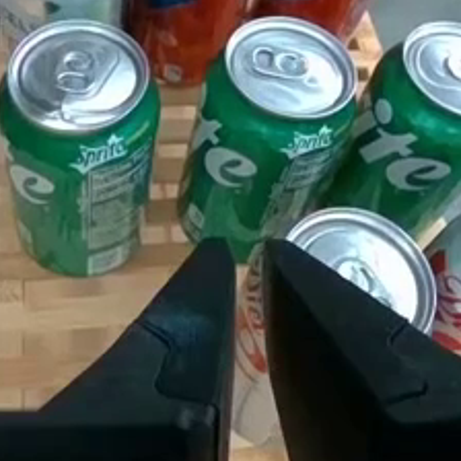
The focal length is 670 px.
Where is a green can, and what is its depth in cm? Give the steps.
Pixel: (75, 95)
Edge pixels: (5, 148), (153, 148)
Apparent span = 153 - 5 = 148 px
True span: about 5.6 cm
Distance = focal length * true span / apparent span = 670 * 5.6 / 148 = 25.4 cm
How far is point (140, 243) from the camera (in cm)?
34.9
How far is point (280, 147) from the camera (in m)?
0.26
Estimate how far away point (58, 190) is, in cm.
25.7
